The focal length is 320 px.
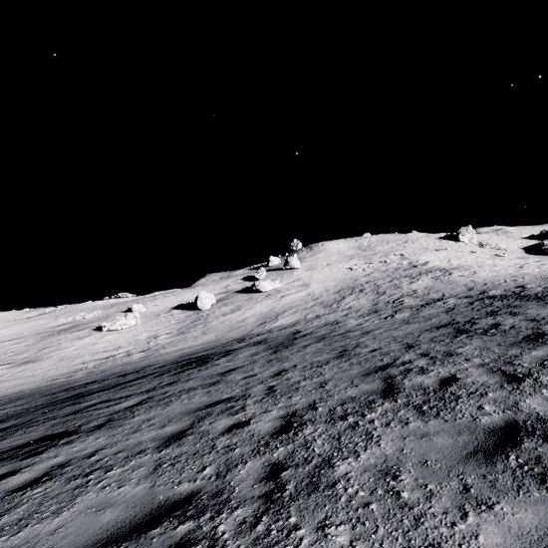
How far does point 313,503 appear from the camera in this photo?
318 cm

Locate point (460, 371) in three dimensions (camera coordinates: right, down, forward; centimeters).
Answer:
(387, 202, 637)

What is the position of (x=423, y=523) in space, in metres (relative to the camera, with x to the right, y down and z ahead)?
(1.28, 2.14, 2.61)

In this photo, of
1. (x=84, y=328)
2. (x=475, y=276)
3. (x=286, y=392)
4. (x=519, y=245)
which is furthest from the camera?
(x=519, y=245)

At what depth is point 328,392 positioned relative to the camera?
676 cm

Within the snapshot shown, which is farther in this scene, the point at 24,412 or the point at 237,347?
the point at 237,347

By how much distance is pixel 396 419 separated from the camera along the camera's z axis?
15.5ft

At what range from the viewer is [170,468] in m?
4.64

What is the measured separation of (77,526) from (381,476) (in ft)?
11.4

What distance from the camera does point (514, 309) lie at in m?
12.3

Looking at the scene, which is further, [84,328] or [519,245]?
[519,245]

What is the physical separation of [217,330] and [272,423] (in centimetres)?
2348

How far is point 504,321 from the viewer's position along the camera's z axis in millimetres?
10521

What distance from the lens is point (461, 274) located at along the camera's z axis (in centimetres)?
2914

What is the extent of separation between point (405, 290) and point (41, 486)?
26.6 m

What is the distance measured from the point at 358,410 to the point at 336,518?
2684 mm

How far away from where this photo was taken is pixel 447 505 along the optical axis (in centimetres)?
276

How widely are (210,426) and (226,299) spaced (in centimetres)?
3468

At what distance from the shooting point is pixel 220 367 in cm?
1277

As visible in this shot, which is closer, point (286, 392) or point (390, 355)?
point (286, 392)

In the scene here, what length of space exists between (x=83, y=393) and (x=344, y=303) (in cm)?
2000

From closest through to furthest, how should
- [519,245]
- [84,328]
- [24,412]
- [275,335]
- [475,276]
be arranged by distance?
[24,412]
[275,335]
[475,276]
[84,328]
[519,245]

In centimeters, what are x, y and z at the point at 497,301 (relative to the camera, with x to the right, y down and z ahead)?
(1106, 139, 1524)
